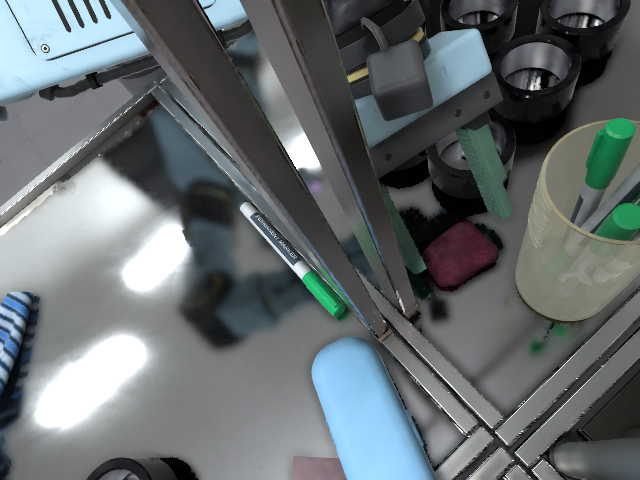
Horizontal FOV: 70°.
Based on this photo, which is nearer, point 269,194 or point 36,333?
point 269,194

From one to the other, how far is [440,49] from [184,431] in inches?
13.15

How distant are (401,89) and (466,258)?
18.9 centimetres

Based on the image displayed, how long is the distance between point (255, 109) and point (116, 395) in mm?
361

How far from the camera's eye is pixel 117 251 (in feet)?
1.517

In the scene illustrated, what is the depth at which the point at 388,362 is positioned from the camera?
1.139 ft

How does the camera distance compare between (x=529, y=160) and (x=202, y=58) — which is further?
(x=529, y=160)

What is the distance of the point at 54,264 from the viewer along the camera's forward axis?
47.8 cm

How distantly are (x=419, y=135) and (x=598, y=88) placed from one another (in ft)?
0.715

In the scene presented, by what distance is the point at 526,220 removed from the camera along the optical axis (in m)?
0.363

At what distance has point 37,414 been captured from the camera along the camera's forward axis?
411 millimetres

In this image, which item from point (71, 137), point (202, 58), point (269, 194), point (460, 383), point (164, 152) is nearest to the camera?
point (202, 58)

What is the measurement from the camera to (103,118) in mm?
1733

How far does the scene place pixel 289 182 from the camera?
15.0 centimetres

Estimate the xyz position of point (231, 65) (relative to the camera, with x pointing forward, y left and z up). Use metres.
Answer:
(0.108, 0.021, 0.041)

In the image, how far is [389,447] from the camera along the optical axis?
0.950 ft

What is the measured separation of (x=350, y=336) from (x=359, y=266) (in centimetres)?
5.9

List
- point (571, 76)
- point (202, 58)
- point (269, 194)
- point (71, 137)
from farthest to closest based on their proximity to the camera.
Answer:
point (71, 137), point (571, 76), point (269, 194), point (202, 58)

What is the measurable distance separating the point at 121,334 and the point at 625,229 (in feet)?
1.296

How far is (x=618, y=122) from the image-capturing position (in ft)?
0.711

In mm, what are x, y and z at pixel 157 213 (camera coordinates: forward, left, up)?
(468, 165, 27)

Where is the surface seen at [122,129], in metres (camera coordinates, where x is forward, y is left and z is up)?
(0.534, 0.229, 0.128)
